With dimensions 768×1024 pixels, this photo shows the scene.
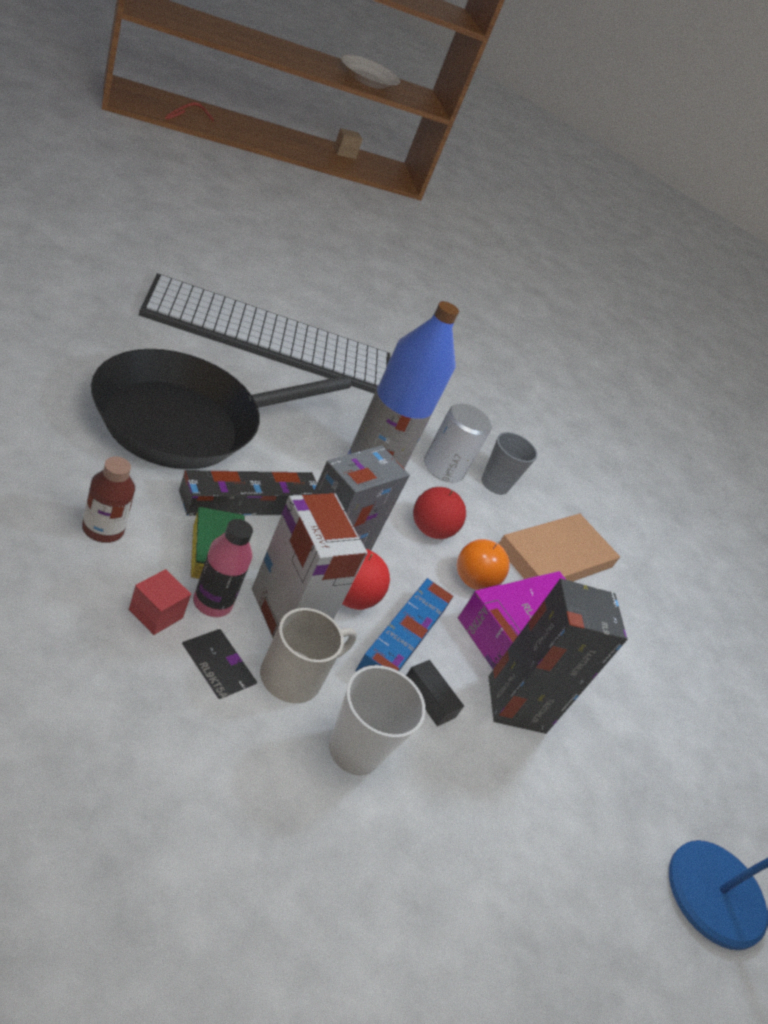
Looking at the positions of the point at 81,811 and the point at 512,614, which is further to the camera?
the point at 512,614

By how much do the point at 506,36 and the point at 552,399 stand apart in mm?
2151

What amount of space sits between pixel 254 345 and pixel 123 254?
0.310 meters

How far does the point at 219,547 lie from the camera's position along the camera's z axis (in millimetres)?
1027

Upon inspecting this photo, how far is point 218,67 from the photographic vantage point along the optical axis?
2.416 meters

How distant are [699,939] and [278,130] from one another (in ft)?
6.454

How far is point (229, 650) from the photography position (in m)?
1.059

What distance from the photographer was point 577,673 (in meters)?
1.062

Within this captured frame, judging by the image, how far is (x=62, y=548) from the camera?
1.078 metres

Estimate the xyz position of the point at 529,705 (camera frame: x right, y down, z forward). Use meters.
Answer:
(0.178, 0.237, 1.104)

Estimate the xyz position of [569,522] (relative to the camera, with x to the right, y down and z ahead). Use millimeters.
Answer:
(298, 17, 1449)

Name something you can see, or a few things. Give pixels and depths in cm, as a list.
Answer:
- box (308, 559): 100.4 cm
- keyboard (263, 333): 154.0 cm

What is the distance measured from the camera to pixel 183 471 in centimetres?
124.9

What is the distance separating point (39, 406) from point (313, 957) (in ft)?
2.618

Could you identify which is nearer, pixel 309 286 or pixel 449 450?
pixel 449 450

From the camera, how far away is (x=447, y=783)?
1038mm

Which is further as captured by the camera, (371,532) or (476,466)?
(476,466)

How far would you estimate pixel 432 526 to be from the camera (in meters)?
1.298
